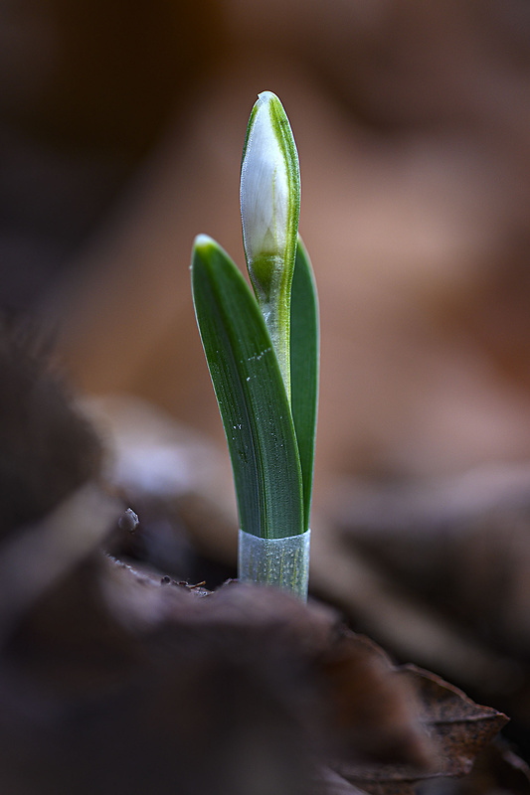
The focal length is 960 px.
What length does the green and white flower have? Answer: around 3.7 centimetres
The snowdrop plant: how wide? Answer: around 1.3 centimetres
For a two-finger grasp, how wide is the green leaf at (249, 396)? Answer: around 0.8 centimetres
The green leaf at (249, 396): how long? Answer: around 3.7 centimetres
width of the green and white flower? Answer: around 0.7 centimetres
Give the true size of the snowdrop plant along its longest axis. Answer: around 6.0 centimetres
